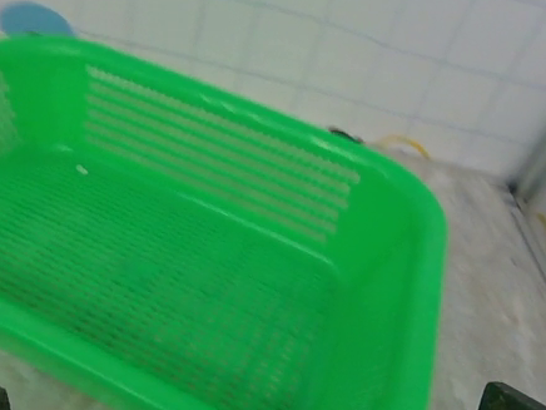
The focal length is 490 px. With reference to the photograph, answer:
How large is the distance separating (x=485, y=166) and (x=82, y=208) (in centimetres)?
51.0

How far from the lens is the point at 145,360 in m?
0.303

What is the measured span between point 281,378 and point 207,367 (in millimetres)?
50

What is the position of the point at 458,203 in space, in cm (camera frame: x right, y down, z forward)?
(20.3, -0.1, 55.5)

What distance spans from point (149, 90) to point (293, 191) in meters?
0.146

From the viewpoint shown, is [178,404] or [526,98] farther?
[526,98]

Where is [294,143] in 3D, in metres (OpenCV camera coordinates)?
(0.017, -0.048, 0.392)

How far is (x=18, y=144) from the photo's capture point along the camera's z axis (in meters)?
0.410

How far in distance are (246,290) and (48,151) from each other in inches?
8.83

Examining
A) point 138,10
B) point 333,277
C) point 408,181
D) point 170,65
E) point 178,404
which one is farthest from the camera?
point 170,65

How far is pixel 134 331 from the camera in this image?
0.317 metres

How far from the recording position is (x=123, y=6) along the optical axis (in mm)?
552

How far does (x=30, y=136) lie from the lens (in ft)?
1.376

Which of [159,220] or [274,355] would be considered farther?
[159,220]

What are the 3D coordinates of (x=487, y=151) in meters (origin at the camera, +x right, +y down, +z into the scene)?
(0.270, -0.067, 0.646)

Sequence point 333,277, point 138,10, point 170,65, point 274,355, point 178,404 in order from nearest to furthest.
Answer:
1. point 178,404
2. point 274,355
3. point 333,277
4. point 138,10
5. point 170,65

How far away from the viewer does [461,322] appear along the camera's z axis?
41.2cm

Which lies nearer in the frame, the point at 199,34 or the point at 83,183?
the point at 83,183

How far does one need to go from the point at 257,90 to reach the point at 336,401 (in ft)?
1.367

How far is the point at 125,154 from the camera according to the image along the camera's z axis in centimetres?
43.4

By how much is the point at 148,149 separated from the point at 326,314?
0.206m

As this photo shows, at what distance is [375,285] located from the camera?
13.83 inches

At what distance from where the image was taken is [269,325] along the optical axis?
1.153 feet
